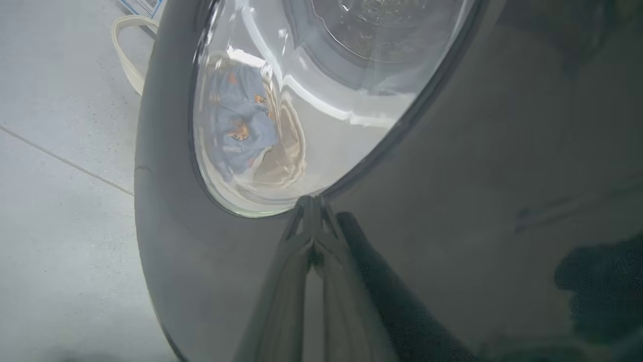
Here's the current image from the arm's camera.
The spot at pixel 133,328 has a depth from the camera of 513 mm.
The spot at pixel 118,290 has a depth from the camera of 501 mm.
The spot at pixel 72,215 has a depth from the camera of 461 mm.
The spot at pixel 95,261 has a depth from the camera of 480 mm.
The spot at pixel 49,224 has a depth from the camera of 435 mm.
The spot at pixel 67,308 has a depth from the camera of 437 mm.
